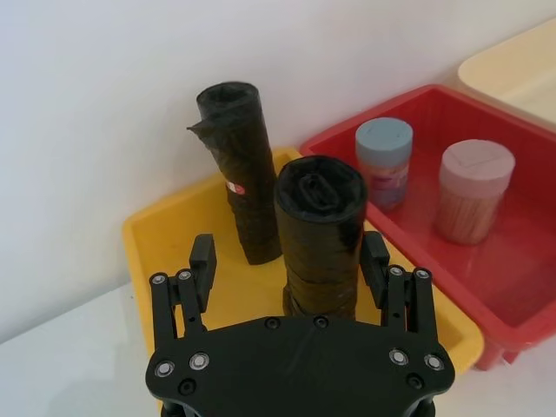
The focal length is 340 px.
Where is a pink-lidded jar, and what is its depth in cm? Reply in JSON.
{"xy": [478, 167], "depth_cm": 26.0}
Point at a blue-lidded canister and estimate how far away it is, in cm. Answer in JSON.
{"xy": [383, 138], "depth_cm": 30.6}
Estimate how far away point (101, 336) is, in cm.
31.4
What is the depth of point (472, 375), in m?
0.241
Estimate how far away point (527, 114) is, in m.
0.302
